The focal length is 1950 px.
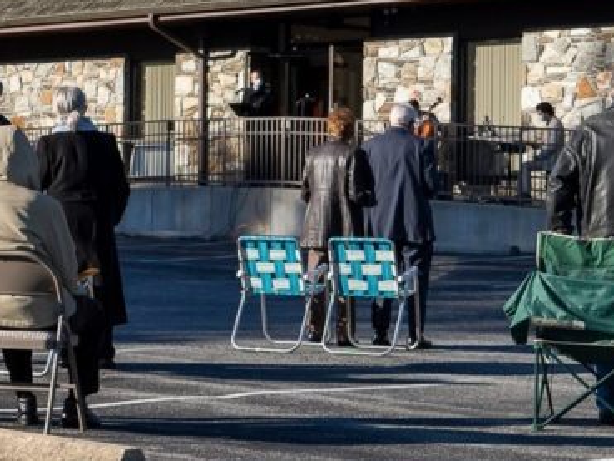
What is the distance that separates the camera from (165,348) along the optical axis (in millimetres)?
14691

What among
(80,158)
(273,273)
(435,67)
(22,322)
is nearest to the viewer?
(22,322)

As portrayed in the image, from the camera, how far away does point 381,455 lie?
365 inches

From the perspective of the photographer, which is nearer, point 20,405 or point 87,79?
point 20,405

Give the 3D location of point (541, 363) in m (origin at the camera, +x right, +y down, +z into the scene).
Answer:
(1.24, 0.70, 10.26)

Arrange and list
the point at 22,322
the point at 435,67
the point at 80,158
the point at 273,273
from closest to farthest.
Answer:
the point at 22,322 < the point at 80,158 < the point at 273,273 < the point at 435,67

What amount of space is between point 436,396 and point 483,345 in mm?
3572

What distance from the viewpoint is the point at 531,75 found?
89.5 ft

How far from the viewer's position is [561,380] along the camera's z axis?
12.6 meters

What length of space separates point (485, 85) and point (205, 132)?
4.49m

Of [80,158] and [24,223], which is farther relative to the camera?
[80,158]

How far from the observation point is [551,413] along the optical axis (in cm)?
1054

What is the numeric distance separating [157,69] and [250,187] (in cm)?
507

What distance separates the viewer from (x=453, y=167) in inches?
1050

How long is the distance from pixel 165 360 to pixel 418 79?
15.4 m

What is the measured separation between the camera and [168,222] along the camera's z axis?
2909 cm

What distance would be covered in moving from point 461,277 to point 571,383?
31.0 feet

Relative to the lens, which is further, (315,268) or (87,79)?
(87,79)

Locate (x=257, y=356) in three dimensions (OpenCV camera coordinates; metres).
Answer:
(-0.36, 0.92, 14.25)

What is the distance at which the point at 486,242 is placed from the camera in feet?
82.2

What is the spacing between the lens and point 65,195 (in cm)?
1194

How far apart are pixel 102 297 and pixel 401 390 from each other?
1.96 m

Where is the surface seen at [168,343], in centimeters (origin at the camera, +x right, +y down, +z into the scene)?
(-107, 87, 1509)
